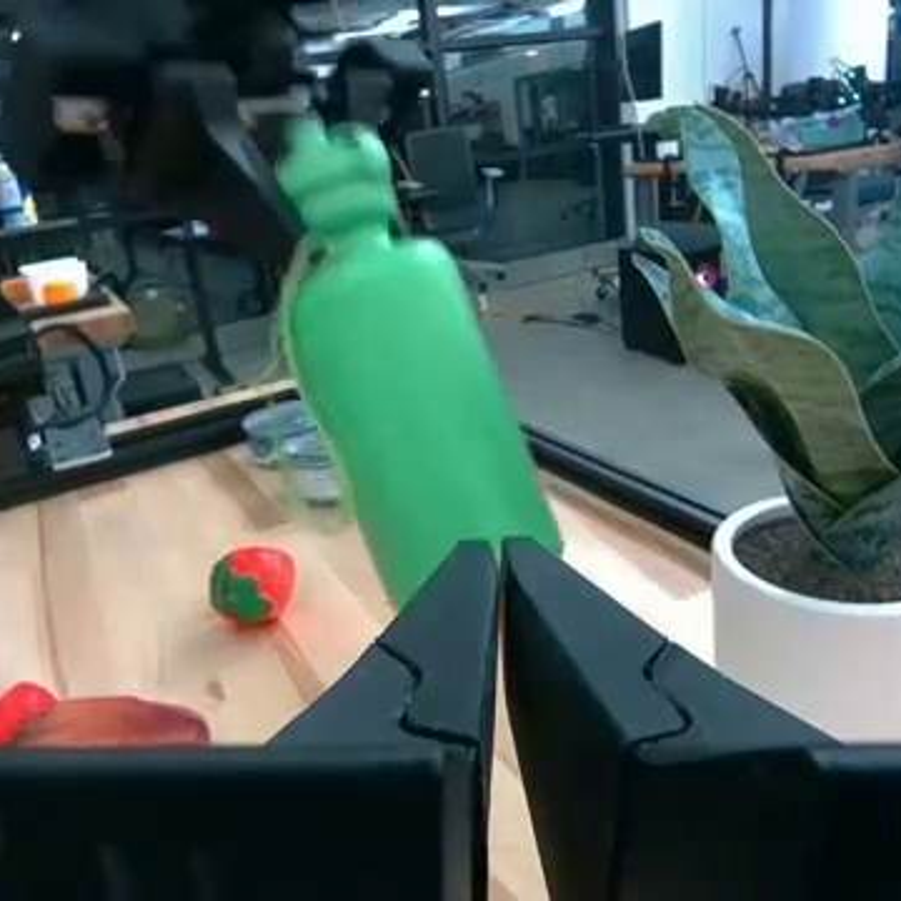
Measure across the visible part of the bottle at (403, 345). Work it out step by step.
Real span ≈ 7.0 cm
Edge pixels: (300, 387), (475, 316)
Span in pixels = sqrt((475 - 300)^2 + (387 - 316)^2) = 189 px
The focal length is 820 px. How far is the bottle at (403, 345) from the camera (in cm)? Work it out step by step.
Depth = focal length * real span / span in pixels = 820 * 7.0 / 189 = 30.4 cm
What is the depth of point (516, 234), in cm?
549.1
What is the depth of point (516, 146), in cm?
518.0
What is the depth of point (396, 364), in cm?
28.9
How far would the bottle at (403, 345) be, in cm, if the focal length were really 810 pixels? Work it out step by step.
Depth = focal length * real span / span in pixels = 810 * 7.0 / 189 = 30.0 cm
